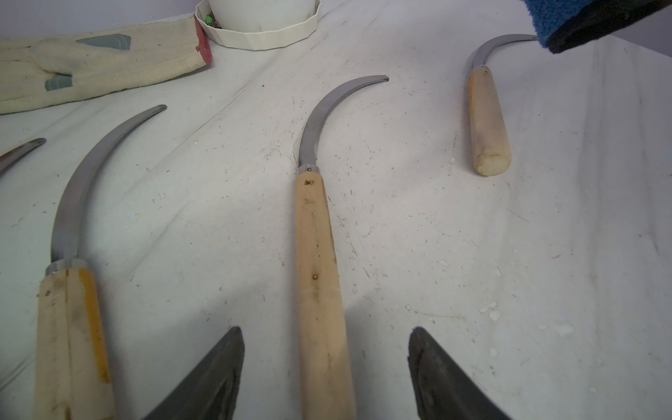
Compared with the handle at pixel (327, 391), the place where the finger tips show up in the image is higher.
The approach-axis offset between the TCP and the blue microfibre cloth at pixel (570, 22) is 108 millimetres.
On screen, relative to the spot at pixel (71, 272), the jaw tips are lower.
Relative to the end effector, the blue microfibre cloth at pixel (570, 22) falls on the right.
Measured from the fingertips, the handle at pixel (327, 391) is 19 millimetres away.
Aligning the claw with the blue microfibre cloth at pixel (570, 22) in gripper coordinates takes 142 millimetres to the right and 116 millimetres up.
